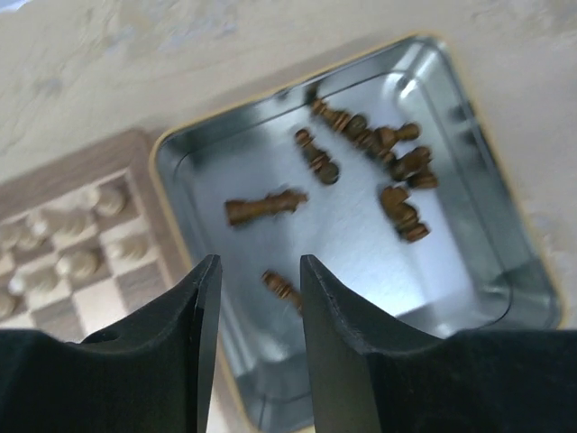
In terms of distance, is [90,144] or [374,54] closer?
[374,54]

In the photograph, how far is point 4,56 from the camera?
0.922 feet

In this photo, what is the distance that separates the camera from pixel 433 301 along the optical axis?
0.263 m

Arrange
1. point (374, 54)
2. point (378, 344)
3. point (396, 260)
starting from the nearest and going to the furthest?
point (378, 344), point (374, 54), point (396, 260)

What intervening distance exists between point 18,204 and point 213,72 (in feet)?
0.524

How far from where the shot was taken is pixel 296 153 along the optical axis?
0.271 meters

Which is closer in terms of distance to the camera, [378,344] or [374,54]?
[378,344]

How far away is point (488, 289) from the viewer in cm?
26.4

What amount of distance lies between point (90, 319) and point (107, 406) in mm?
224

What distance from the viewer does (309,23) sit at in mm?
282

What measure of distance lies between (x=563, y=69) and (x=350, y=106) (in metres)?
0.148

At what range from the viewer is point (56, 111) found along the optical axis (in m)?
0.277

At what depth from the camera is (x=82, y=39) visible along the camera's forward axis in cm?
28.2

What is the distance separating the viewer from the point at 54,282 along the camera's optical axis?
0.790 feet

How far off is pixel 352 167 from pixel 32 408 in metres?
0.252

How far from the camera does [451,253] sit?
266 mm

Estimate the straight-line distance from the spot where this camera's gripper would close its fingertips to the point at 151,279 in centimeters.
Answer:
12.3

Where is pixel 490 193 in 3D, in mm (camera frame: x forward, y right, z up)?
(241, 121, 14)

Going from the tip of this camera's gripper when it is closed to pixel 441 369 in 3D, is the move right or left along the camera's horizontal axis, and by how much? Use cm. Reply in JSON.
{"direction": "right", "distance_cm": 2.6}

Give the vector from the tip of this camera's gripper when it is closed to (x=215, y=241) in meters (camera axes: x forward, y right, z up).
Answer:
(0.118, -0.040, 0.001)

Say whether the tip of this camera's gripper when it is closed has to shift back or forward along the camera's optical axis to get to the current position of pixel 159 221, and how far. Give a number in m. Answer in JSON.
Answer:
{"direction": "forward", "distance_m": 0.096}

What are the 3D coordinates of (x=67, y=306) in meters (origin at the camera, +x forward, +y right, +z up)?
(0.241, -0.142, -0.058)

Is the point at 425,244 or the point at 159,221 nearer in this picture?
the point at 159,221

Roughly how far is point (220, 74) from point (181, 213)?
110mm

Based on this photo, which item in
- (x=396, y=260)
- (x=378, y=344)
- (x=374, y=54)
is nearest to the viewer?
(x=378, y=344)

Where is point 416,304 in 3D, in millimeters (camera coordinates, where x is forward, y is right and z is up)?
(263, 84, -58)

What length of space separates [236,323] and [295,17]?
8.61 inches
